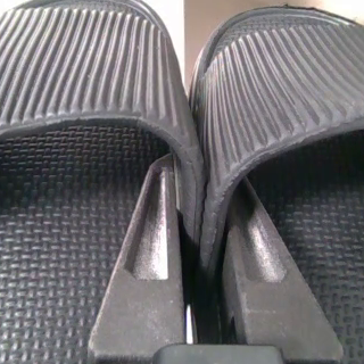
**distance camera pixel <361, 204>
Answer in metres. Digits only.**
0.123

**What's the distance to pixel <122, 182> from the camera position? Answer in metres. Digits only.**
0.122

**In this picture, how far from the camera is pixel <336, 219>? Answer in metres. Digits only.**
0.117

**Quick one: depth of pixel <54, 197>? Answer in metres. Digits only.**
0.114

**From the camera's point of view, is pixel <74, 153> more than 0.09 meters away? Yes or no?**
Yes.

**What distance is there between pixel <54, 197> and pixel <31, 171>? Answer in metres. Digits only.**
0.014

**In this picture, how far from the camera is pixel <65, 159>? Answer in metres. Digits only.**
0.124

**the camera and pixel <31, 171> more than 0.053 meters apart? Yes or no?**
Yes.

